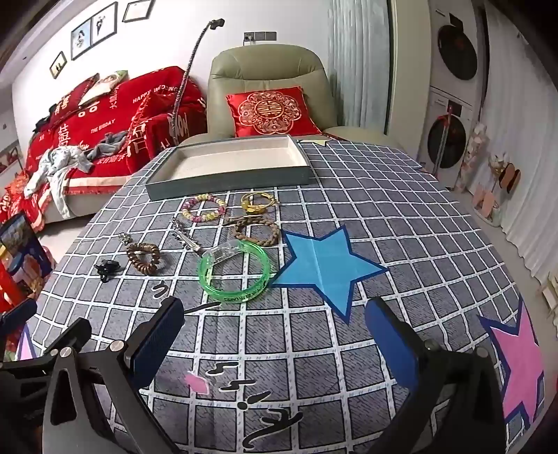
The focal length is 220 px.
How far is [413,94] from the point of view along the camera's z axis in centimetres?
80.2

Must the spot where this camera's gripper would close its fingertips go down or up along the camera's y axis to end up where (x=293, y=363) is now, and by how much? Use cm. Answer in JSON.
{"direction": "down", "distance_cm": 6.3}

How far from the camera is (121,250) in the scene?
0.254 meters

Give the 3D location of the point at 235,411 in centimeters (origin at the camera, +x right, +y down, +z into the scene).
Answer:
(-2.8, 12.7, 11.8)

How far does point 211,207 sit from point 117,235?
16.6 centimetres

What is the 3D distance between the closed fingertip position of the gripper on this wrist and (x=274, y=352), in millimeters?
64

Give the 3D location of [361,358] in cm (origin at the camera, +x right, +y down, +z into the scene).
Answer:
(7.4, 10.0, 14.8)

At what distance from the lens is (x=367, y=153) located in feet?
1.635

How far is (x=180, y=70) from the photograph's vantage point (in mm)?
1164

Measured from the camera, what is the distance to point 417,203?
32.2 cm

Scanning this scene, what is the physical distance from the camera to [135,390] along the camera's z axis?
0.042m

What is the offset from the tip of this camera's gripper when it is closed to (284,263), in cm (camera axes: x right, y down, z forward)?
(1.1, -1.0, 10.3)

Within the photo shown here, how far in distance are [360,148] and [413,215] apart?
0.315 m

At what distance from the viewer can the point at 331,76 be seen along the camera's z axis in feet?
3.997

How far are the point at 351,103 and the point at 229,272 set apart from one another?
1323 millimetres

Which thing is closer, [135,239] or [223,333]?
[223,333]

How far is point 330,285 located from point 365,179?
26.7 cm

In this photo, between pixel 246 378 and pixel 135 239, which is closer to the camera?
pixel 246 378

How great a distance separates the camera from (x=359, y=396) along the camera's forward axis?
0.122 meters

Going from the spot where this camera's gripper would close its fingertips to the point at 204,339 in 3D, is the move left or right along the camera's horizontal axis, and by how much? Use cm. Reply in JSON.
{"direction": "left", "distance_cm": 6.1}

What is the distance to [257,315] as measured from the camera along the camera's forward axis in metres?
0.186

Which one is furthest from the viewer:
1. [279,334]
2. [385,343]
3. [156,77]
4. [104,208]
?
[156,77]

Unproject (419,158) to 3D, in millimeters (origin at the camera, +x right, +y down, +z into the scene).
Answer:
(1137, -622, 1301)

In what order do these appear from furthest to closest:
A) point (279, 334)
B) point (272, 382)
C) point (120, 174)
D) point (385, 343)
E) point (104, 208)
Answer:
1. point (120, 174)
2. point (104, 208)
3. point (279, 334)
4. point (272, 382)
5. point (385, 343)

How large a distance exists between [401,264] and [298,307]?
0.451 ft

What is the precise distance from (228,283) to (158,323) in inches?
5.31

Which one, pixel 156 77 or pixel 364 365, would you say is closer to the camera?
pixel 364 365
